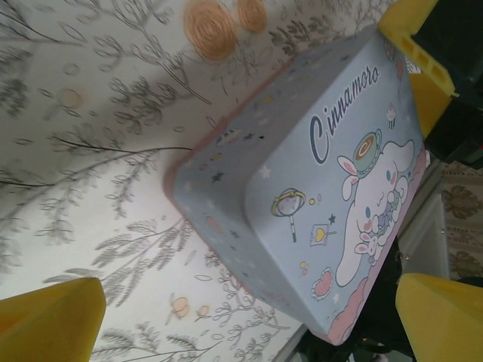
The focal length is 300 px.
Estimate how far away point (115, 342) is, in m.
0.16
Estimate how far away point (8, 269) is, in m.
0.13
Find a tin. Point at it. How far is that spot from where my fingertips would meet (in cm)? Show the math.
Where the fingertips would meet: pixel (249, 288), depth ≈ 9.4 cm
Tin: pixel (302, 189), depth ≈ 13.6 cm
Ahead = object depth - fingertip depth = 13.6 - 9.4 = 4.2 cm
Right of the fingertips ≈ 2.5 cm
Down from the fingertips ≈ -3.1 cm
Straight-line distance = √(ahead² + right² + down²) = √(4.2² + 2.5² + (-3.1)²) = 5.8 cm
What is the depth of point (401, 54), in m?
0.19
